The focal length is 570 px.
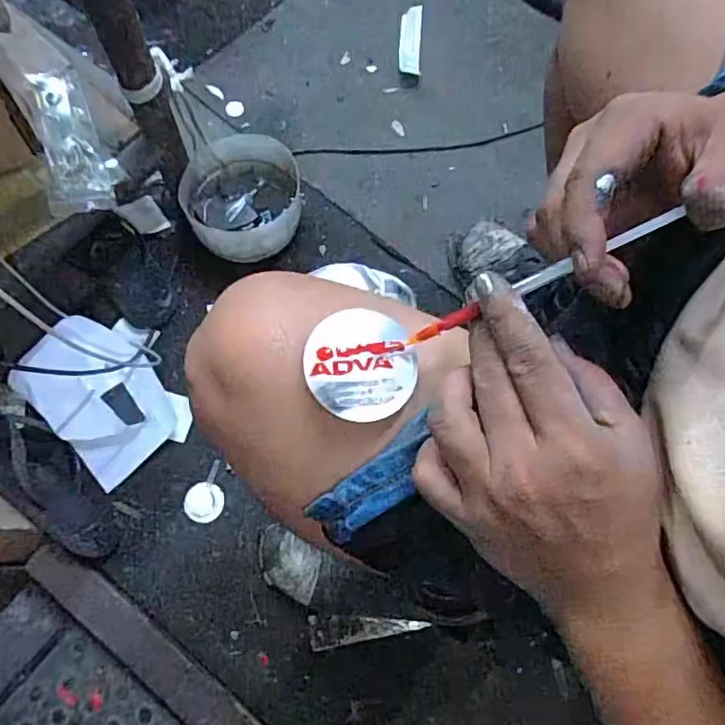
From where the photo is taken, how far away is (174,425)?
70.9cm

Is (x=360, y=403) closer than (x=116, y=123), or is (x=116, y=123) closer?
(x=360, y=403)

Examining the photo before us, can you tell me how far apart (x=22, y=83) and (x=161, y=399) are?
0.402 metres

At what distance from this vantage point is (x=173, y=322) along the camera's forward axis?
0.760m

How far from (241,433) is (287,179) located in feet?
1.890

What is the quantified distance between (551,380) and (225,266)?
0.618m

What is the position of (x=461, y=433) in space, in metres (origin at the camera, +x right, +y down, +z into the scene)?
(0.044, 0.031, 0.252)

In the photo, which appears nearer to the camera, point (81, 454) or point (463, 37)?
point (81, 454)

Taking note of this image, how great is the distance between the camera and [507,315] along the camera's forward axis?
0.252 m

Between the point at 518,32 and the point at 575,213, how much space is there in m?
0.885

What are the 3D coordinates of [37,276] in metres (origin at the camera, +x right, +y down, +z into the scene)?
(-0.404, -0.107, 0.709)

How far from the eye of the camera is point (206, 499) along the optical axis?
0.701 metres

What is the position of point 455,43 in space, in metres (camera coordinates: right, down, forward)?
(0.159, -0.543, 0.972)

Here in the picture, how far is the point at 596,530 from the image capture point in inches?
9.72

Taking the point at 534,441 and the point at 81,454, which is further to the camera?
the point at 81,454

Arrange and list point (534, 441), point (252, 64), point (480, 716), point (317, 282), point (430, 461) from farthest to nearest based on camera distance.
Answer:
point (252, 64) > point (480, 716) > point (317, 282) > point (430, 461) > point (534, 441)

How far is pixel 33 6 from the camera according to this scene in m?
0.907

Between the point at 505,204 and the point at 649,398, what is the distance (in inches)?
23.51

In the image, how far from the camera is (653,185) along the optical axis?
0.883 ft

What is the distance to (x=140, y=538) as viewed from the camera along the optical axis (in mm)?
681

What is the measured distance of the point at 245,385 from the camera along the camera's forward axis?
0.304 metres

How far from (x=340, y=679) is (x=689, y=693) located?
488mm

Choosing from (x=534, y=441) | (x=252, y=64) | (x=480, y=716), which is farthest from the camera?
(x=252, y=64)
